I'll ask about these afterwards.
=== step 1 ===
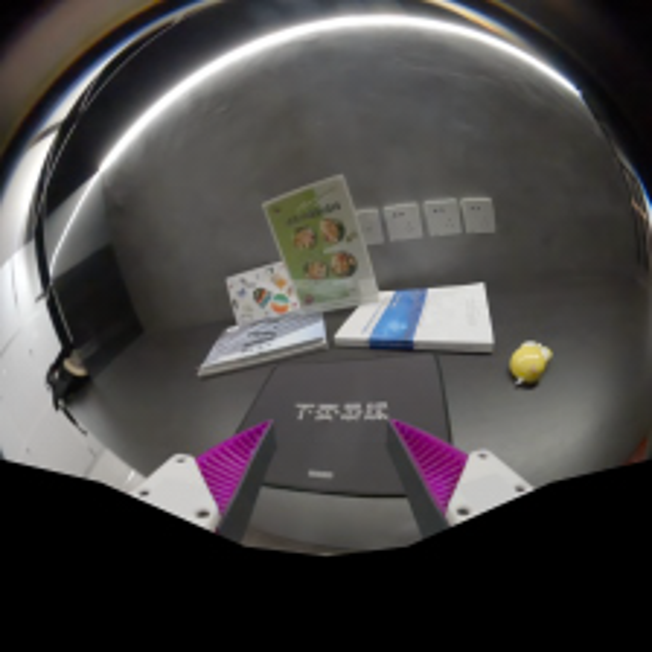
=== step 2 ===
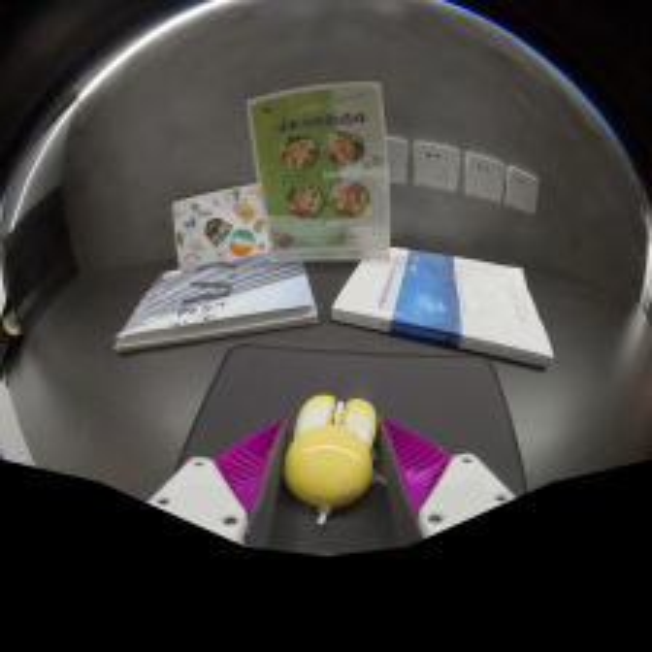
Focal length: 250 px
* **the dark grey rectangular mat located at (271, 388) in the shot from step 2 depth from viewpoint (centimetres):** 23.3
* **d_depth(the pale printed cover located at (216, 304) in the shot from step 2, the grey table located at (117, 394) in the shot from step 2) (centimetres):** 12.3
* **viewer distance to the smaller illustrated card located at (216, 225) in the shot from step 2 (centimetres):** 44.7
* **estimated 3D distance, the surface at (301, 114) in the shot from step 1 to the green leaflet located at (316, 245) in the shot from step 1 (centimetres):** 37.7
